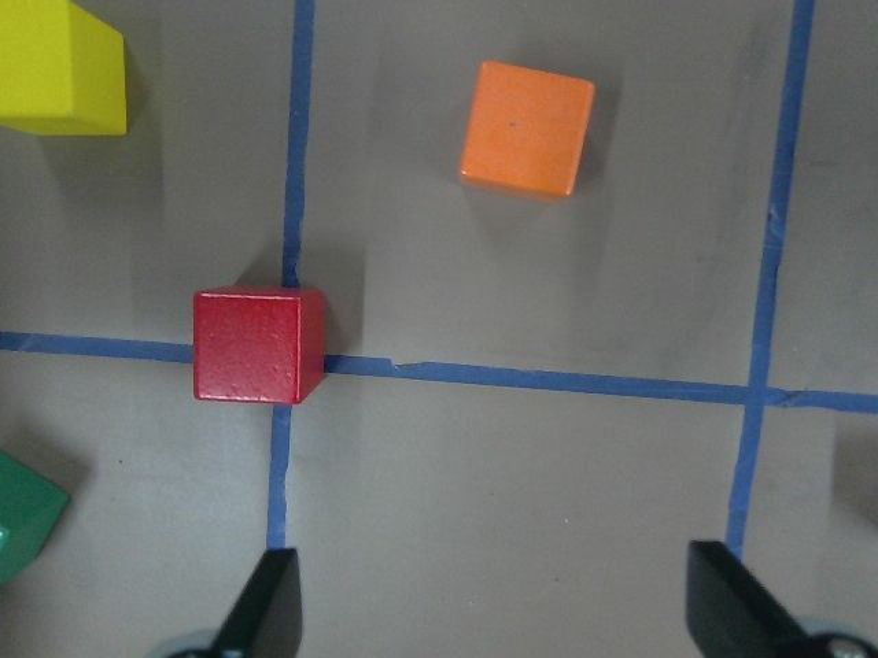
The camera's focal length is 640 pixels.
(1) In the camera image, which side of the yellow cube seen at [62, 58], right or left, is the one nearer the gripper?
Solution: Right.
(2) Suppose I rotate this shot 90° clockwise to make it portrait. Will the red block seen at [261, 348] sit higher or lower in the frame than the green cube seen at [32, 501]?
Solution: Lower.
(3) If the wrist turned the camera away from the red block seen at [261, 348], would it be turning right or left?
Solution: Right.
